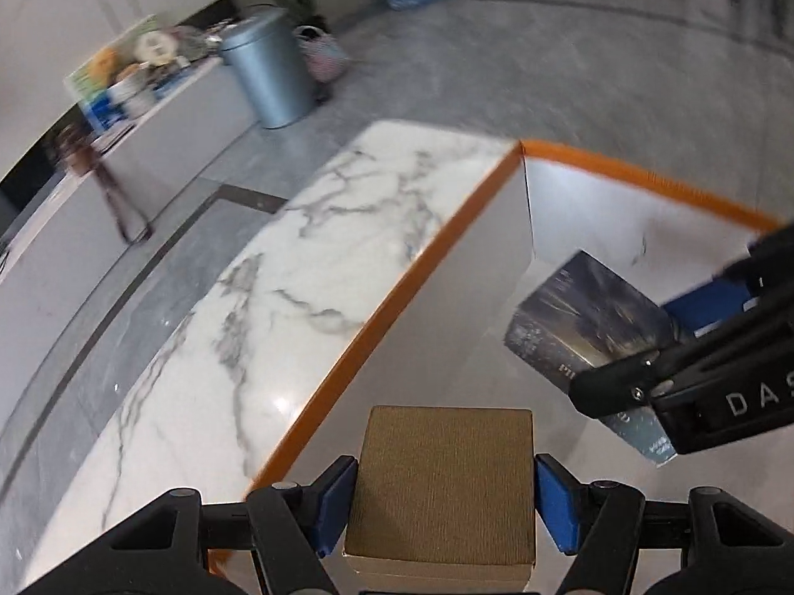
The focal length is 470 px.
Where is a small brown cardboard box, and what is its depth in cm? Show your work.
Position in the image: (444, 490)
Endpoints: (355, 488), (533, 495)
Size in the image = sqrt((533 - 355)^2 + (495 - 488)^2) = 178 px
Real size ≈ 5.0 cm
Distance = focal length * real size / size in the image = 470 * 5.0 / 178 = 13.2 cm
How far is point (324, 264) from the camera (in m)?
0.407
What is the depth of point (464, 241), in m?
0.262
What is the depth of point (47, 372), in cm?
108.7
